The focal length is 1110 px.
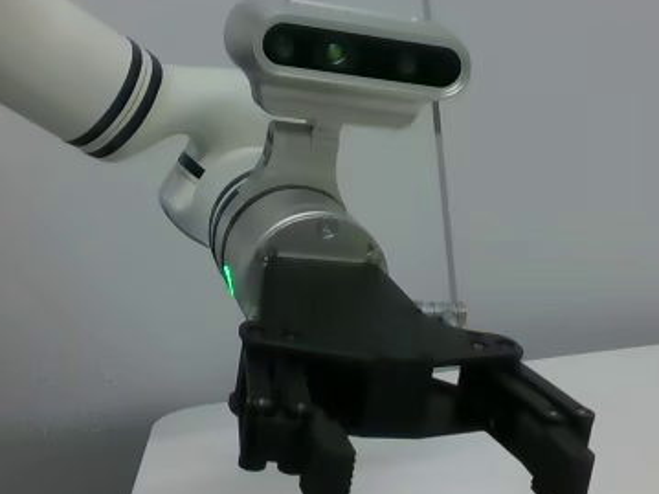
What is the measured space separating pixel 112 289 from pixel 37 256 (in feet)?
0.201

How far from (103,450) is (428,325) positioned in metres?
0.560

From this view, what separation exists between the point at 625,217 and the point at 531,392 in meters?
0.519

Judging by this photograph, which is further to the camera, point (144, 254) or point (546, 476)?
point (144, 254)

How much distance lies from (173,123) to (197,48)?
1.050 ft

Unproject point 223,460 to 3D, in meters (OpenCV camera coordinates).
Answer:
(-0.064, 0.128, 0.685)

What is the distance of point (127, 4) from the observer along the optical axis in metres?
0.827

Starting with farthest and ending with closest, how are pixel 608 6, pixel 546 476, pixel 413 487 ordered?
pixel 608 6, pixel 413 487, pixel 546 476

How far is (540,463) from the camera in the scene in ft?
1.140

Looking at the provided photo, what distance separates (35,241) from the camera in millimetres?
849

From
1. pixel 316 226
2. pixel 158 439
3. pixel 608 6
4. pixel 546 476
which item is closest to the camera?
pixel 546 476

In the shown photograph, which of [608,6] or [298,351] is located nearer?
[298,351]

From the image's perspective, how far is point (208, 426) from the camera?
0.741m

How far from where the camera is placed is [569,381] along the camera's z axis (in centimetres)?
75.3

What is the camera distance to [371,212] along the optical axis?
86.4 centimetres

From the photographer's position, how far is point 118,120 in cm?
50.7

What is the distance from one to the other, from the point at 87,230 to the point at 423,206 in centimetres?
25.7

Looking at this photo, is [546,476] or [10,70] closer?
[546,476]

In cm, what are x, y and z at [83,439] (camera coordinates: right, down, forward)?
(-19.0, 14.9, 88.2)

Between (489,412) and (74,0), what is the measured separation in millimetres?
562

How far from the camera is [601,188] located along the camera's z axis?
84.4 cm

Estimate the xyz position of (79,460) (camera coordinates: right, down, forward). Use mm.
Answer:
(-193, 165, 886)

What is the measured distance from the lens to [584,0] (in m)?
0.815
